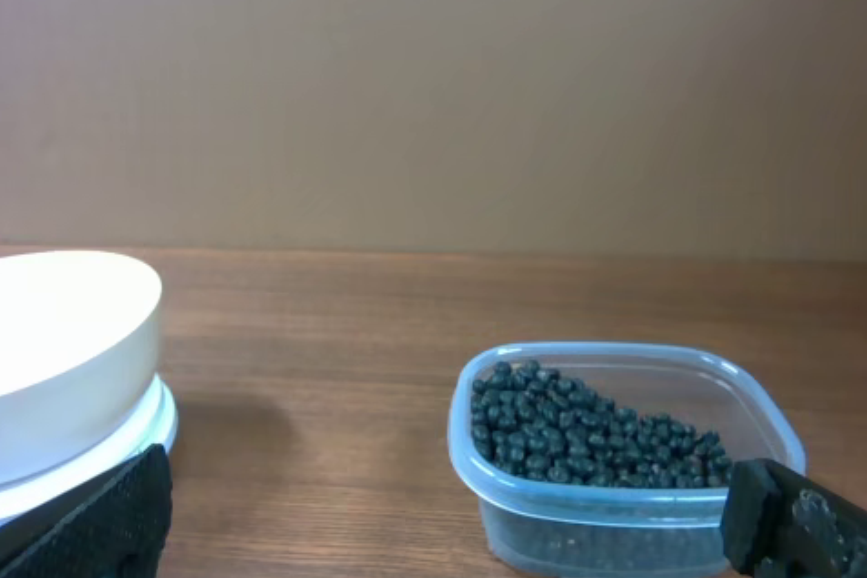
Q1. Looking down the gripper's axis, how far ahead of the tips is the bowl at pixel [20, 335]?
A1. Around 24.9cm forward.

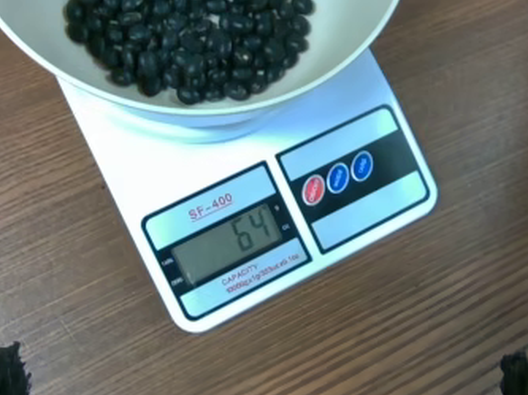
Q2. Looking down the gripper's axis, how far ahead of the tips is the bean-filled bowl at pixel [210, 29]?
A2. Around 17.7cm forward.

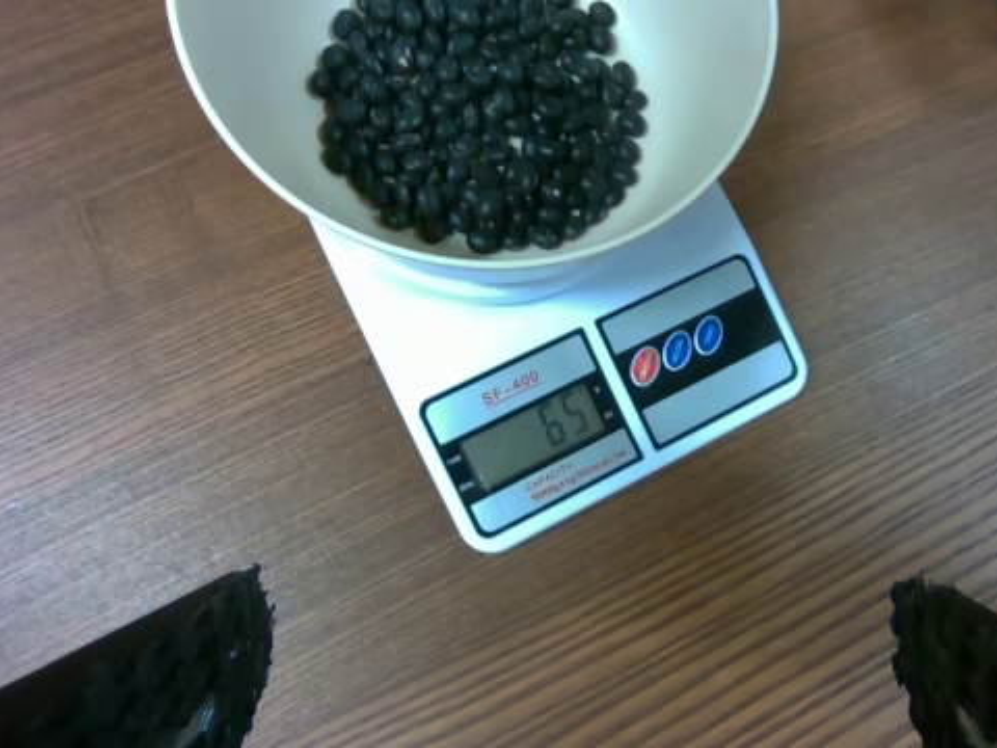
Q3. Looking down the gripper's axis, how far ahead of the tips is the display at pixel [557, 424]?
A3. Around 14.9cm forward.

